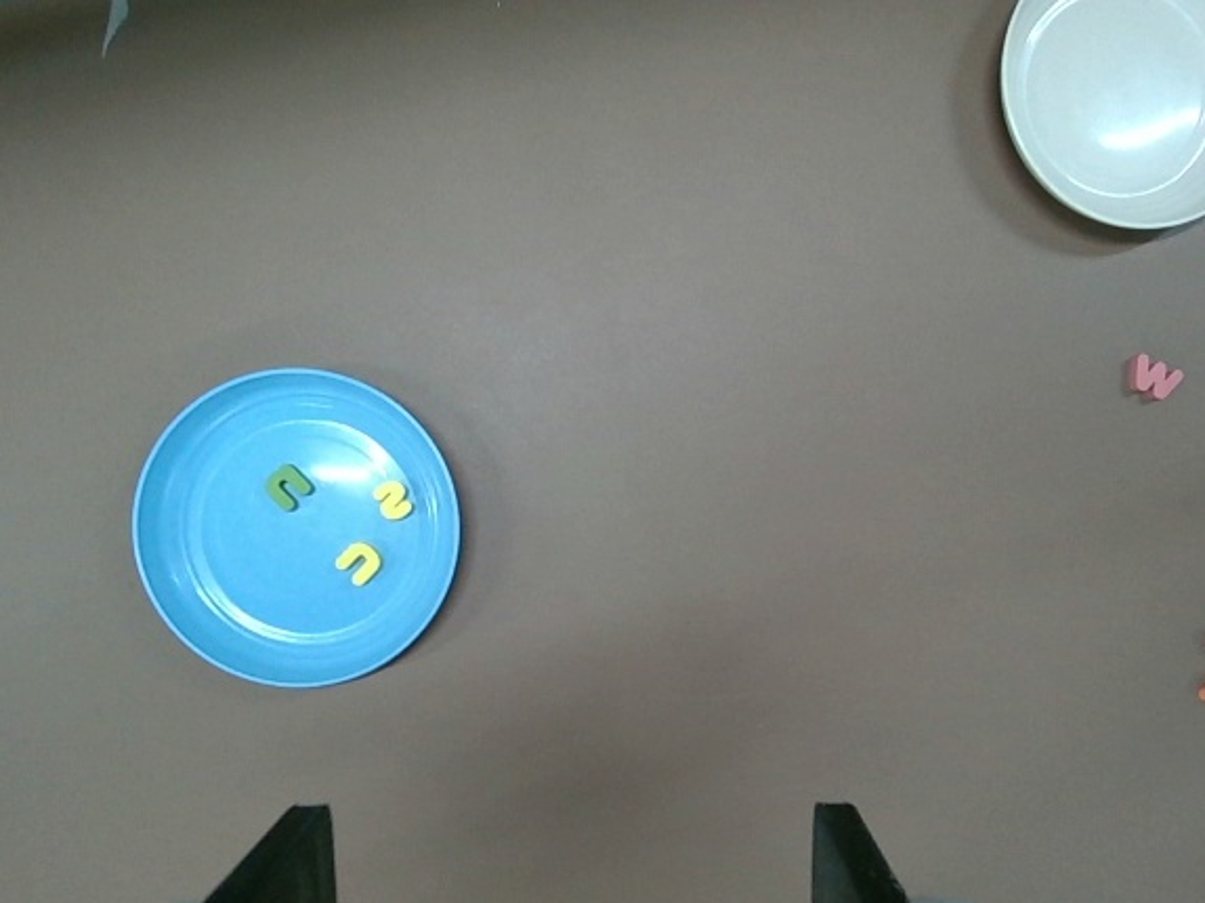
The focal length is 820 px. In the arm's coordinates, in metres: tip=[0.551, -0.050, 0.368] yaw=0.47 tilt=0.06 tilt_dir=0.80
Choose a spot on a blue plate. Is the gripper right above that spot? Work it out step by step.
Blue plate: pixel (297, 509)
Going straight down, the gripper lands at: (580, 570)
Error right in the image ~ -0.179 m
Error up in the image ~ 0.046 m
Image right, in the arm's axes = (cos(yaw), sin(yaw)) = (cos(0.47), sin(0.47)) = (0.892, 0.453)
Image up, in the arm's axes = (-sin(yaw), cos(yaw)) = (-0.453, 0.892)
Move = error right * image right + error up * image up = -0.179 * (0.892, 0.453) + 0.046 * (-0.453, 0.892) = (-0.181, -0.040) m
Target = tip + move = (0.551, -0.050) + (-0.181, -0.040) = (0.370, -0.090) m
Distance to move = sqrt((-0.181)**2 + (-0.040)**2) = 0.185 m
Lined up (within 0.02 m)? 0.185 >= 0.02, so no
